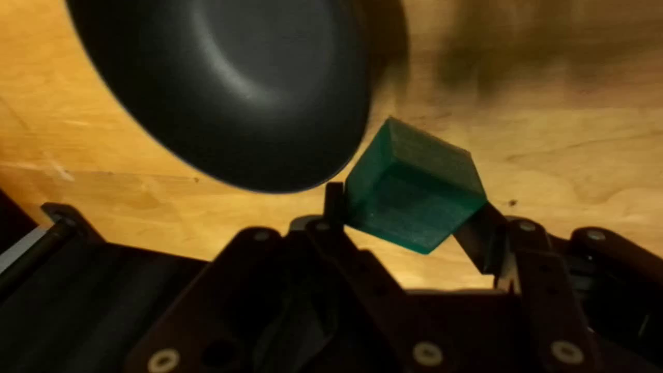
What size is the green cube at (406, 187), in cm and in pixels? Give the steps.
Real span ≈ 4.8 cm
Edge pixels: (355, 164), (470, 216)
Apparent span = √((470 − 355)² + (216 − 164)²) = 126 px
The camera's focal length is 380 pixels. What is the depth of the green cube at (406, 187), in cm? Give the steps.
Depth = focal length × real span ÷ apparent span = 380 × 4.8 ÷ 126 = 14.5 cm
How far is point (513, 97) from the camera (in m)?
0.22
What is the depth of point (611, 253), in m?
0.11
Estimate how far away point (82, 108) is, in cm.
38.6
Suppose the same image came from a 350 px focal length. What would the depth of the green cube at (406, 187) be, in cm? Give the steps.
Depth = focal length × real span ÷ apparent span = 350 × 4.8 ÷ 126 = 13.3 cm
